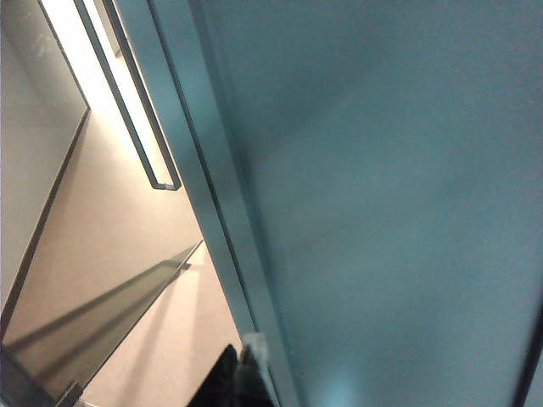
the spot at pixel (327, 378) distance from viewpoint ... 0.410 m
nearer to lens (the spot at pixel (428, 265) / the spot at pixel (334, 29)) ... the spot at pixel (334, 29)
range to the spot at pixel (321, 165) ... 0.260 m
